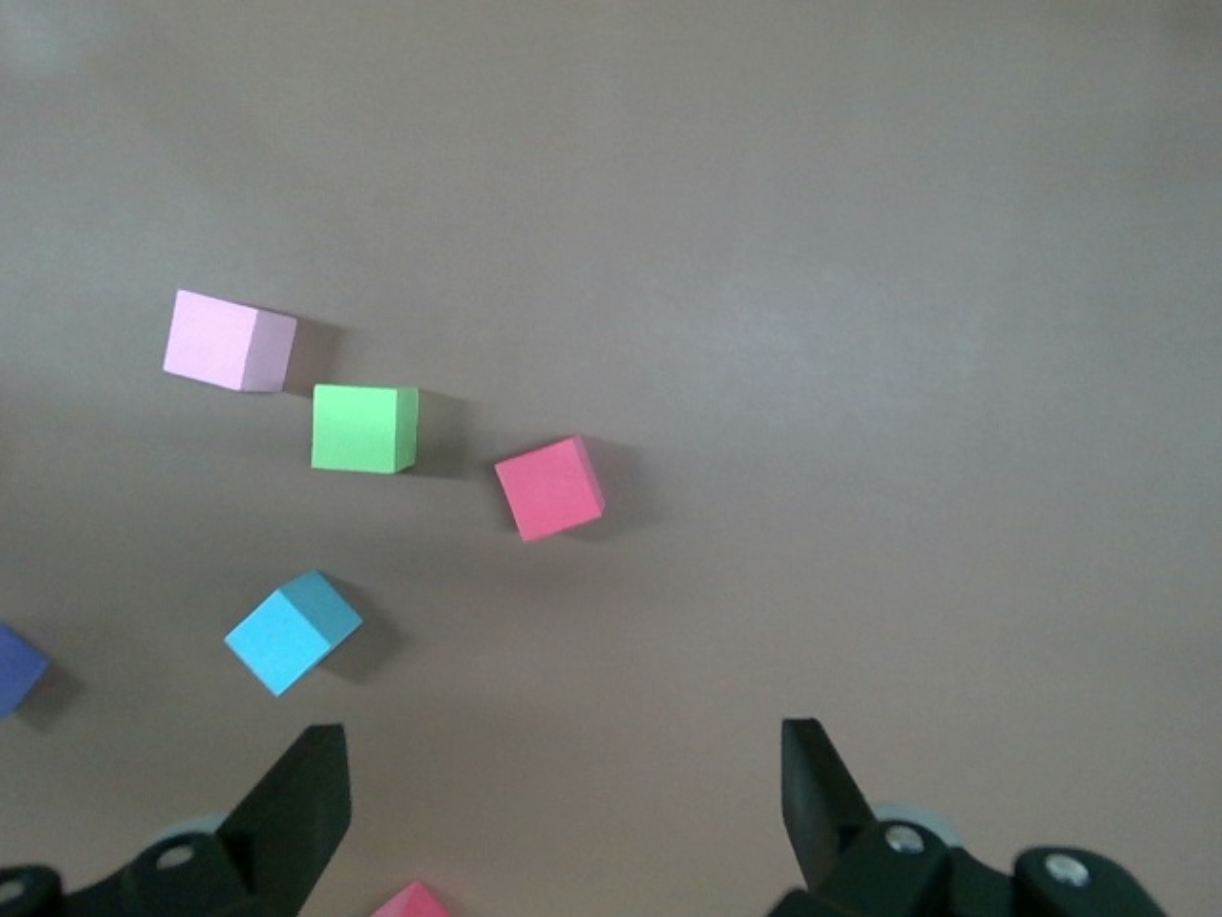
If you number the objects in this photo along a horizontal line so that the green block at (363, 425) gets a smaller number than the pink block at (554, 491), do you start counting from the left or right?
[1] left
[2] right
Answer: 1
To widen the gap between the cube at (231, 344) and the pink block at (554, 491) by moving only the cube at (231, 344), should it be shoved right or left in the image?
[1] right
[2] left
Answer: 2
